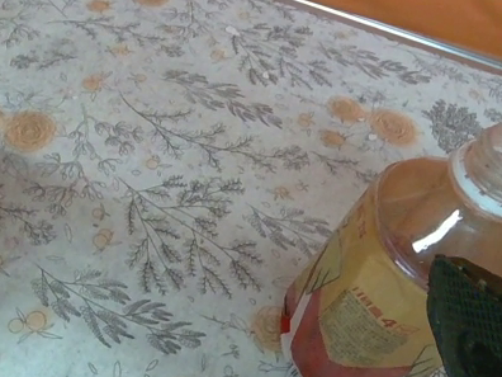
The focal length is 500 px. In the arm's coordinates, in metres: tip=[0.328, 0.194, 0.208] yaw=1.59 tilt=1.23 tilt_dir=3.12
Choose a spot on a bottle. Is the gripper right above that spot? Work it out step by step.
Bottle: pixel (355, 329)
Where the gripper would land: below the image
Error right in the image ≈ 0.080 m
Error up in the image ≈ 0.035 m
Image right, in the arm's axes = (cos(yaw), sin(yaw)) = (cos(1.59), sin(1.59)) = (-0.019, 1.000)
Image up, in the arm's axes = (-sin(yaw), cos(yaw)) = (-1.000, -0.019)
Move = error right × image right + error up × image up = 0.080 × (-0.019, 1.000) + 0.035 × (-1.000, -0.019) = (-0.037, 0.079) m
Target = tip + move = (0.328, 0.194) + (-0.037, 0.079) = (0.291, 0.273) m
Length of the move = √((-0.037)² + 0.079²) = 0.087 m
Lined up (within 0.02 m)? 0.087 ≥ 0.02, so no
